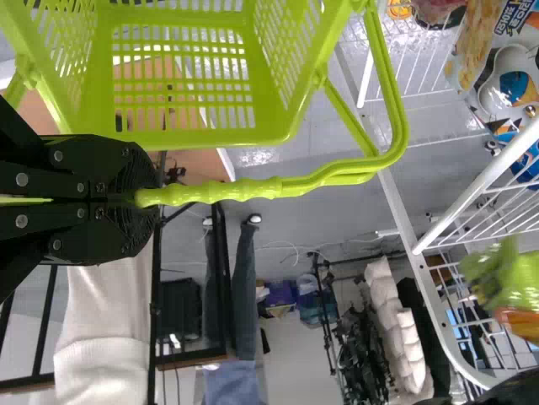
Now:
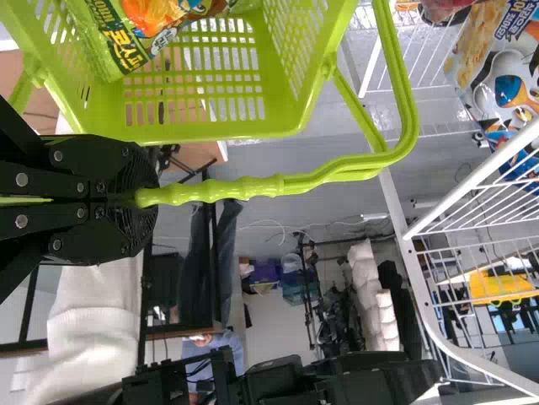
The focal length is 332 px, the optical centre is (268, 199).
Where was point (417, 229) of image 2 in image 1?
[427, 242]
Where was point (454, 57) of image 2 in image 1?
[454, 59]
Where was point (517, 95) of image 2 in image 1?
[525, 92]
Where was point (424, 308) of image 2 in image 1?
[442, 329]
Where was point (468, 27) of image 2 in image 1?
[466, 26]
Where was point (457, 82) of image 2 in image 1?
[460, 84]
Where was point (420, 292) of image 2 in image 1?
[435, 311]
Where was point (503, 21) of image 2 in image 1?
[502, 16]
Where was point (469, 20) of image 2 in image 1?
[466, 20]
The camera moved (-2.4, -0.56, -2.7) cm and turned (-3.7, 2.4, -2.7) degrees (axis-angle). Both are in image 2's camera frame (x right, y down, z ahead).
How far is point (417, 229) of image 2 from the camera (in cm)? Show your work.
In image 1: (427, 242)
Lens distortion: small
Without the rotation = (427, 242) rotated by (3.7, -2.4, 2.7) degrees = (408, 227)
Disparity in x = 408 - 417 = -9 px, too small to triangulate
Depth by eye ~ 44.8 cm
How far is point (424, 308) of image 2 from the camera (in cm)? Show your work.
In image 1: (442, 329)
Lens distortion: small
Without the rotation = (442, 329) rotated by (3.7, -2.4, 2.7) degrees = (415, 310)
Disparity in x = 415 - 424 = -9 px, too small to triangulate
Depth by eye ~ 45.1 cm
